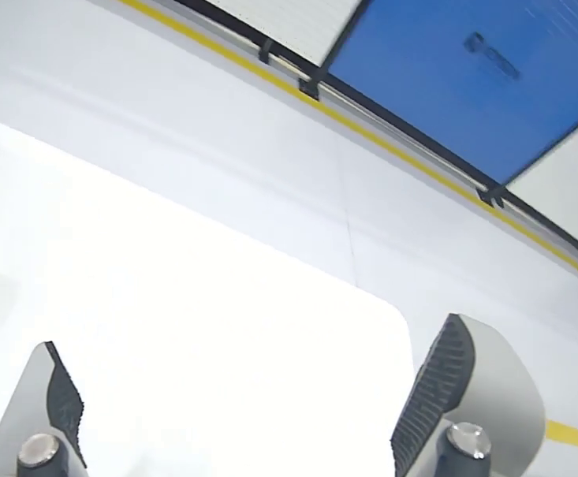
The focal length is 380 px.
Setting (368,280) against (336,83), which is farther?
(336,83)

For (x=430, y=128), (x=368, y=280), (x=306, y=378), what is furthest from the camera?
(x=430, y=128)

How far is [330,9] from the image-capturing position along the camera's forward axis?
2.024m

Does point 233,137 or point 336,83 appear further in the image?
point 336,83

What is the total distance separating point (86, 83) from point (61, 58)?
0.134 metres

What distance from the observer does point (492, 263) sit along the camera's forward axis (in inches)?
83.44

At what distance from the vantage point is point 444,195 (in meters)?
2.318

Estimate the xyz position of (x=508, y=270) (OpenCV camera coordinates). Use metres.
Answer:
(1.219, 0.196, 2.182)

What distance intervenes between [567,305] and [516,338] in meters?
0.832

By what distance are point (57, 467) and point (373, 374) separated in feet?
1.089

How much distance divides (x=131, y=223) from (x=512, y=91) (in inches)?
98.70

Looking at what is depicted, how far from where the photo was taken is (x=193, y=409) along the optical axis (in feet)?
0.830

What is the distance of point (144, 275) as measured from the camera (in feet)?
0.980

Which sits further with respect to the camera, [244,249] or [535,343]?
[535,343]

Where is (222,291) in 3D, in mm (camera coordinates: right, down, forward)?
(-61, 50, 329)

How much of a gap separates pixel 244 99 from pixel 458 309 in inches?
52.35

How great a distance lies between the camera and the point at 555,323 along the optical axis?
2123mm

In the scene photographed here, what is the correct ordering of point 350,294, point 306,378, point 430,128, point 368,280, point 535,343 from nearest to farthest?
point 306,378, point 350,294, point 368,280, point 535,343, point 430,128

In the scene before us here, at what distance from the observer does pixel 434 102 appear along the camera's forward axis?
2.346 meters

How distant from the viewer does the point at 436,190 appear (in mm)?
2301

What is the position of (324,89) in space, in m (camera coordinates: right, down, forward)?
(0.185, -0.819, 2.306)

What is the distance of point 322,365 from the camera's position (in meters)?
0.336

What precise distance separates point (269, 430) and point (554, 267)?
2939 millimetres
